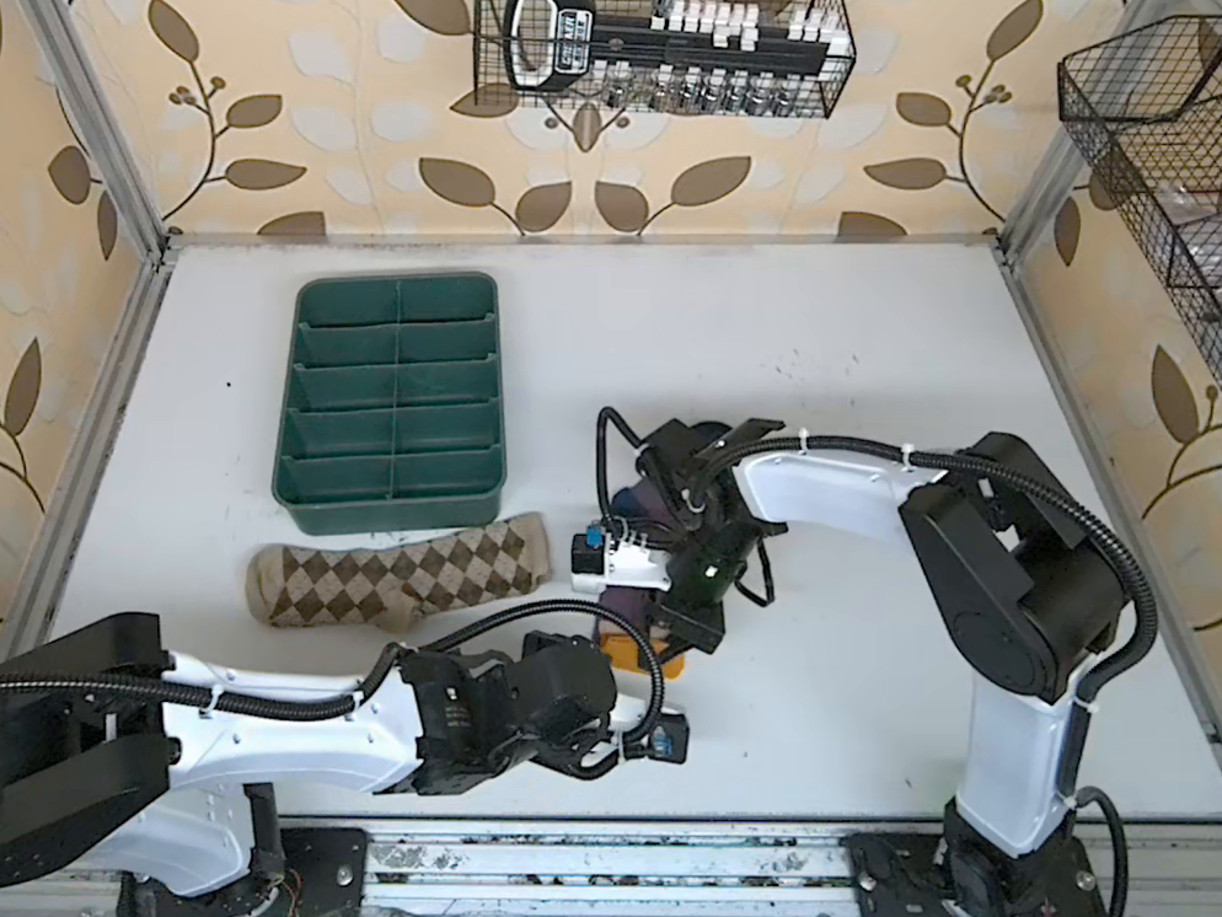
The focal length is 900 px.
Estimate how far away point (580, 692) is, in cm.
60.7
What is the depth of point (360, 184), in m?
1.19
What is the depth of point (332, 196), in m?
1.21
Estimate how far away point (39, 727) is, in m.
0.46
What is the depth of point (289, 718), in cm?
50.8
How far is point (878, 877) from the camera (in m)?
0.74
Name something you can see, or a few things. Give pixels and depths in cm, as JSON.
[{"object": "green plastic divided tray", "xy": [391, 417], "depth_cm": 97.0}, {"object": "black white tool in basket", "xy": [556, 38], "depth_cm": 85.1}, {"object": "aluminium base rail", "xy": [320, 913], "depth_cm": 73.2}]
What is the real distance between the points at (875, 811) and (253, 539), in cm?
64.6
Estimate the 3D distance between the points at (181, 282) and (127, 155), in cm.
17.4
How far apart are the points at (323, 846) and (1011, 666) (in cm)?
56.6
